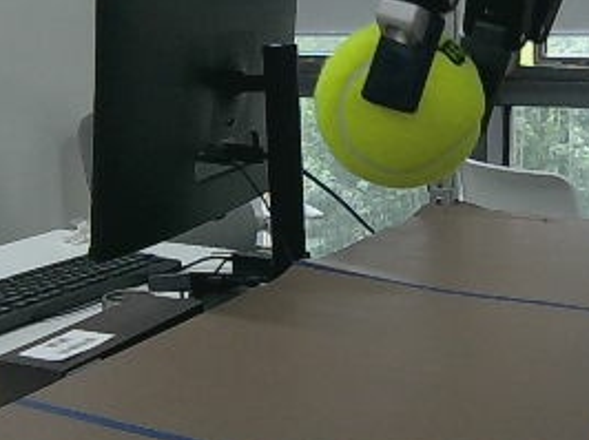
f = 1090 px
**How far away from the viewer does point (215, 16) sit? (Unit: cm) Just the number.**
143

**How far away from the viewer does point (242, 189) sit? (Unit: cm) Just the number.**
154

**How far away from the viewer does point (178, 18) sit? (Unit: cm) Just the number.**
132

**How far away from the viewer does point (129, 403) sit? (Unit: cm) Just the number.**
84

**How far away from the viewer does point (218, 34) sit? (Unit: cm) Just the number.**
144

